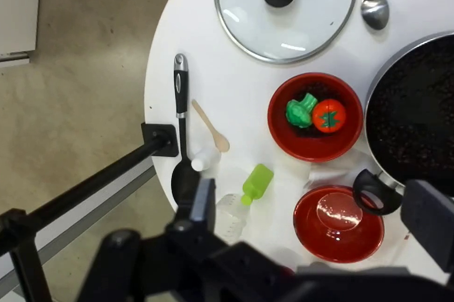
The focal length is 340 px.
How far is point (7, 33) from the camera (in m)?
1.568
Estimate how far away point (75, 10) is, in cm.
160.1
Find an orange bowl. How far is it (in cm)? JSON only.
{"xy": [317, 151], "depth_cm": 63.3}
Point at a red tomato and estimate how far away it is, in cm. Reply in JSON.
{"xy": [329, 115], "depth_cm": 58.6}
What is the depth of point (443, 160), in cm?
60.2
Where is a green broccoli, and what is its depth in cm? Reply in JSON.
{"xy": [300, 112], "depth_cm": 61.1}
